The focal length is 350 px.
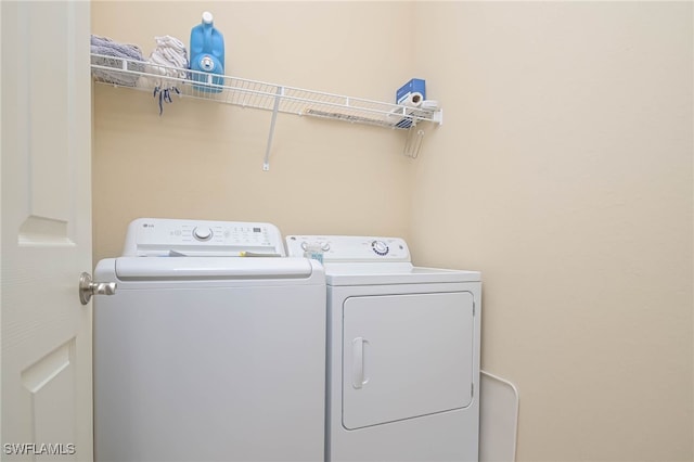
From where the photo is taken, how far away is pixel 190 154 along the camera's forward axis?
1.74 meters

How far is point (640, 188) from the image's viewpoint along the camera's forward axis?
977mm

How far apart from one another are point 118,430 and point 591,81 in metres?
1.77

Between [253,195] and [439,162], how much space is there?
1.00 m

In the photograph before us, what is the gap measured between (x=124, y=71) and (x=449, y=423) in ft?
6.34

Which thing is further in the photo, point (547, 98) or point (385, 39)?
point (385, 39)

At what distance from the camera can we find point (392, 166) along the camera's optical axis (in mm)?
2148

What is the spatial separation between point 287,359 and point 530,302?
91 centimetres

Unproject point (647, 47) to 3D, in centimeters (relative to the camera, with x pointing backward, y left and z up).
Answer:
(-97, -83, 51)

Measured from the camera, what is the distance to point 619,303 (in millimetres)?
1024

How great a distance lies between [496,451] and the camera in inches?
56.7

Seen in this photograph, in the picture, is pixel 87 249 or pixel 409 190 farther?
pixel 409 190

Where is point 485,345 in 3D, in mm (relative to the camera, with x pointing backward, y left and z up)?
(-1518, -601, -497)

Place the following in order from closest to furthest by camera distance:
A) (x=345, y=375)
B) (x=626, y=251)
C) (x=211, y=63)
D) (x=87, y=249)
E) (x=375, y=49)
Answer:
(x=87, y=249)
(x=626, y=251)
(x=345, y=375)
(x=211, y=63)
(x=375, y=49)

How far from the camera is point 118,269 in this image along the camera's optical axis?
102 cm

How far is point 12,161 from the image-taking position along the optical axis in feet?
1.63

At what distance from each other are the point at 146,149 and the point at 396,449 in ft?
5.59

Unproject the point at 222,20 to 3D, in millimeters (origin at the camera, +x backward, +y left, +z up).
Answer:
(-1774, 631, 1071)

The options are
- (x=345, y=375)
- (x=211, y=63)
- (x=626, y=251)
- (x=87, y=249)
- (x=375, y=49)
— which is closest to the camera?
(x=87, y=249)

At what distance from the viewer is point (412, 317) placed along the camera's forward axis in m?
1.35

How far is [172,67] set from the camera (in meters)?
1.46

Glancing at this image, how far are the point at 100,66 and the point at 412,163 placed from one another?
5.22 feet
